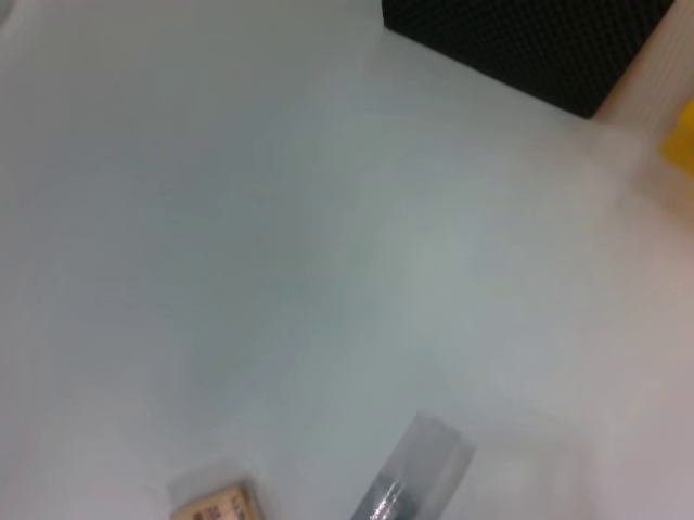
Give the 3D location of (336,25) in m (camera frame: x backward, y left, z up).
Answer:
(-0.207, 0.006, 0.074)

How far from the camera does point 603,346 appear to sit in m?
0.185

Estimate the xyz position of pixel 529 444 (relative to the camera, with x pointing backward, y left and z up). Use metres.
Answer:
(-0.183, -0.049, -0.051)

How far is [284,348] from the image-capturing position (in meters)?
0.194

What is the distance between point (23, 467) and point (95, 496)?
25mm

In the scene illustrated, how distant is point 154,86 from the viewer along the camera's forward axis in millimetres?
211

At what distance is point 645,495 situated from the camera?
0.178 meters

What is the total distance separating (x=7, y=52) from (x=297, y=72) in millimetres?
98

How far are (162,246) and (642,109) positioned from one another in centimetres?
14.9

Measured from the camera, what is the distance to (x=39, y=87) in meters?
0.215

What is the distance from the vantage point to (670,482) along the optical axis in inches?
7.01

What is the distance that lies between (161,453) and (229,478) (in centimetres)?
2.2

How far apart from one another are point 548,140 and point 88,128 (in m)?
0.143

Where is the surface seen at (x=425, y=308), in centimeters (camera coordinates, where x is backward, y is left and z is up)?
(-19.2, -2.1, -1.4)

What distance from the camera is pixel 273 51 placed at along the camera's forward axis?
0.208 meters

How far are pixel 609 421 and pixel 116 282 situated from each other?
150 millimetres

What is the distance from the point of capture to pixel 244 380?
194 mm

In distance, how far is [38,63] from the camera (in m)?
0.216
